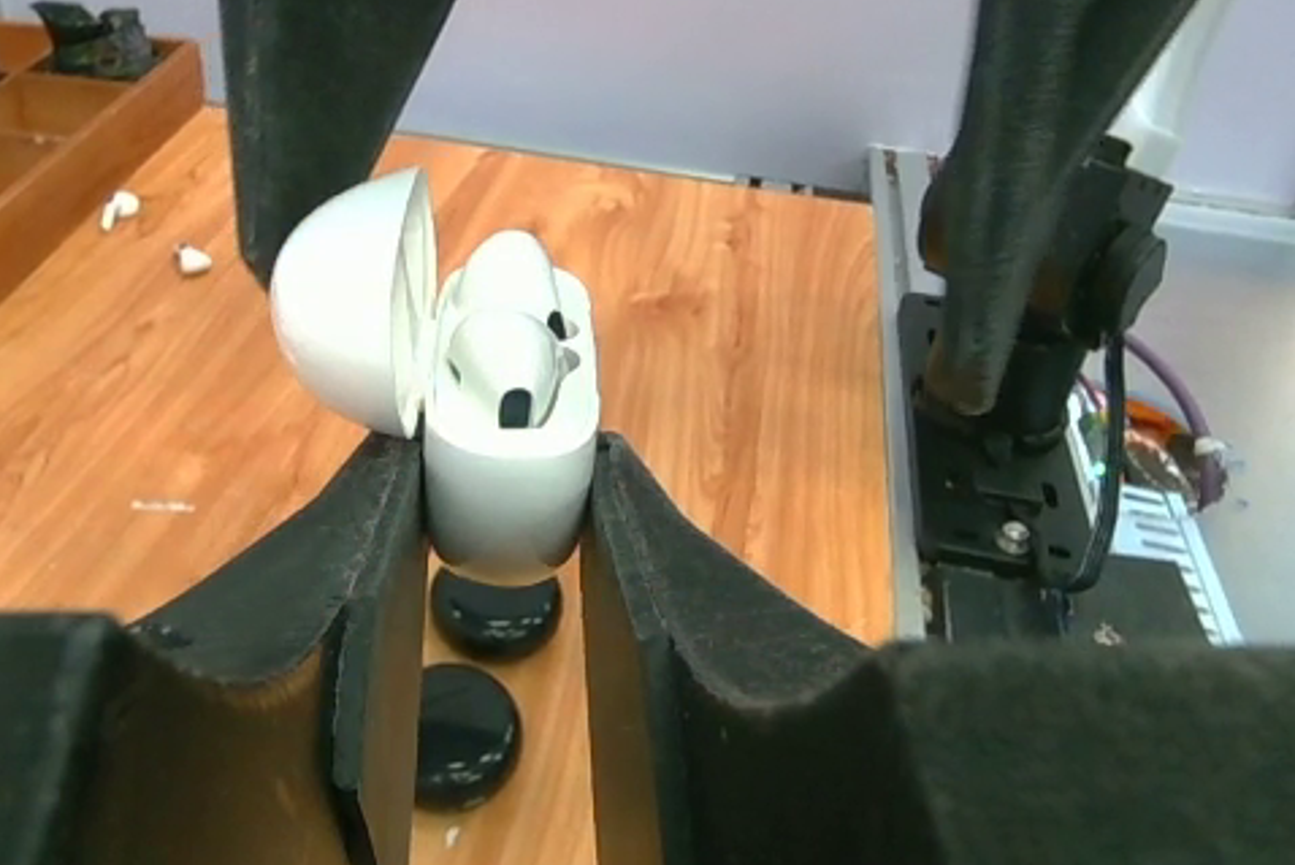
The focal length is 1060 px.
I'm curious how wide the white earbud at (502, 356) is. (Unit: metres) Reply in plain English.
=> The real-world width of the white earbud at (502, 356) is close to 0.015 metres.
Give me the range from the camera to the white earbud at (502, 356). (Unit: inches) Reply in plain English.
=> From the lens, the white earbud at (502, 356) is about 4.8 inches away.
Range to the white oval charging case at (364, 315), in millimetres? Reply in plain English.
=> The estimated depth of the white oval charging case at (364, 315) from the camera is 117 millimetres.
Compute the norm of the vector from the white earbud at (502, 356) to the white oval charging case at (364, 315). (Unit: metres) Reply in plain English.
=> The distance from the white earbud at (502, 356) to the white oval charging case at (364, 315) is 0.017 metres.
